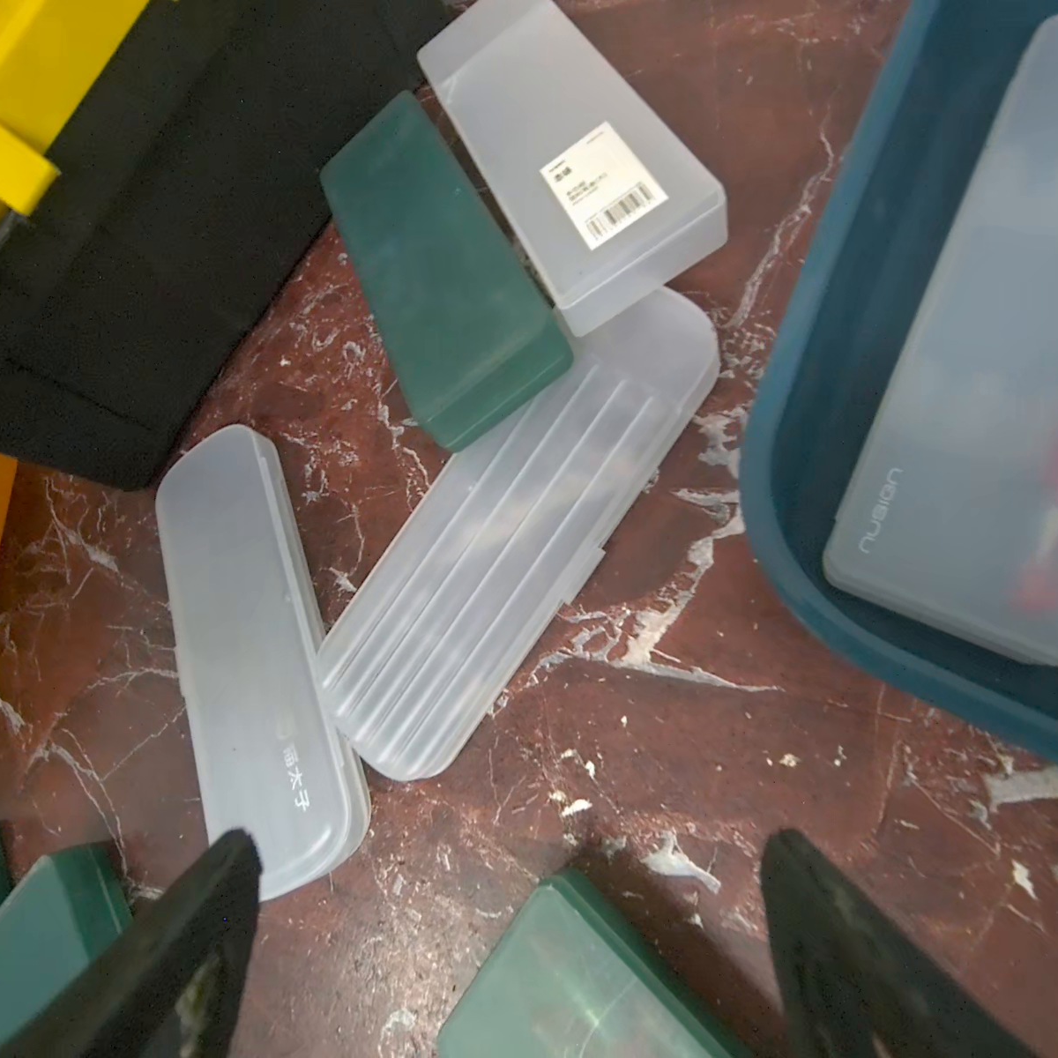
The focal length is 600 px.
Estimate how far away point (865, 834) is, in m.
0.192
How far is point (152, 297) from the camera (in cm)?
30.8
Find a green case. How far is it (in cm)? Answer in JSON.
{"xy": [475, 339], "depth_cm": 24.4}
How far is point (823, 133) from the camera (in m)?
0.257
